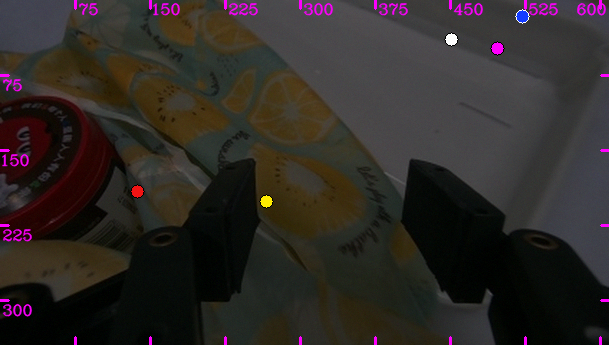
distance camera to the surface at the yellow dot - 15.0 centimetres
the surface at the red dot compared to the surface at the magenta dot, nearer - the surface at the red dot
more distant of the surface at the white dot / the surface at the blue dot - the surface at the white dot
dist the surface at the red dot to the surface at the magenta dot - 26.2 centimetres
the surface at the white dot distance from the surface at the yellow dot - 20.5 centimetres
